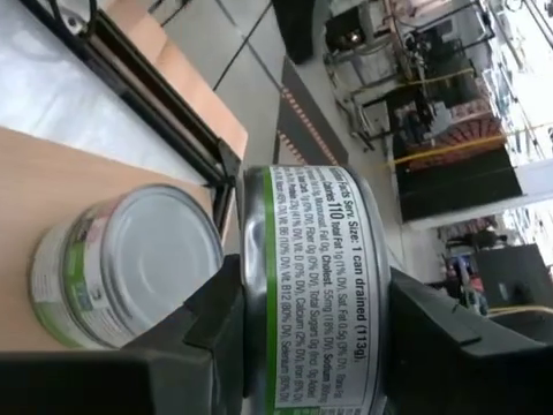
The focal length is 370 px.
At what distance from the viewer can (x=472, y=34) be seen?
4365 mm

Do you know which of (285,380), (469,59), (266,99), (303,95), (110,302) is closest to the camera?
(285,380)

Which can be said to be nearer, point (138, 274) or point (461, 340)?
point (461, 340)

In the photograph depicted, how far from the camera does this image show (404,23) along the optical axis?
437.6 cm

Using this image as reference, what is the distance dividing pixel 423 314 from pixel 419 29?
5.099 meters

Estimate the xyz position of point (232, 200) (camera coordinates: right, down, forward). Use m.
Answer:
(-0.071, -0.012, 0.597)

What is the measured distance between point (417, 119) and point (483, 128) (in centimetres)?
84.5

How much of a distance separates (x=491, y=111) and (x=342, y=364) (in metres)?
5.350

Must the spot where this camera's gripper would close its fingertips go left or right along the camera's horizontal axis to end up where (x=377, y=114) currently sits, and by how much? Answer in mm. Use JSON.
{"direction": "right", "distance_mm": 1317}

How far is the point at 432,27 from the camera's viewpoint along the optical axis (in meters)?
4.368

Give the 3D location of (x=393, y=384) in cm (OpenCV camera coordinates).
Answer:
(2.7, 4.1, 8.6)

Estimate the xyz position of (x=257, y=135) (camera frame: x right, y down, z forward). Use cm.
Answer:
(-12.9, -48.9, 252.8)

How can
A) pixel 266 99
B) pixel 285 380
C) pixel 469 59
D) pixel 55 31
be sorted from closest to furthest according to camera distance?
pixel 285 380, pixel 55 31, pixel 266 99, pixel 469 59

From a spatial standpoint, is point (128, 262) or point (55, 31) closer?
point (128, 262)

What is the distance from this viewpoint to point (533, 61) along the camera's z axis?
430.4cm

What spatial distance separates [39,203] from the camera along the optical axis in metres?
0.210

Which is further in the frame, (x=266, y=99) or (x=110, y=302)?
(x=266, y=99)

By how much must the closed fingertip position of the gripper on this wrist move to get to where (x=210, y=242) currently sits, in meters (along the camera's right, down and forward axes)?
(-0.049, 0.002, 0.112)

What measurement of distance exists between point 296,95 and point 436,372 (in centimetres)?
342.5

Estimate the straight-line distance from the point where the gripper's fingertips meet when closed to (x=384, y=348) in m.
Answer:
0.030

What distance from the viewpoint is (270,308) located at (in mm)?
85

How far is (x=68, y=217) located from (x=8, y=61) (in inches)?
10.11

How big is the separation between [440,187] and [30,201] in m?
5.689

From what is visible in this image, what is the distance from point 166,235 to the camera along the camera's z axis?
0.192m

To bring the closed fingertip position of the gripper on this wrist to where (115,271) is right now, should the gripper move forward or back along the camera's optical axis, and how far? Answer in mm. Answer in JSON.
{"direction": "forward", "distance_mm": 53}

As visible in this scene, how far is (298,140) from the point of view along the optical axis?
308.3cm

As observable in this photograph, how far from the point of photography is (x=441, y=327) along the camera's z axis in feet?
0.215
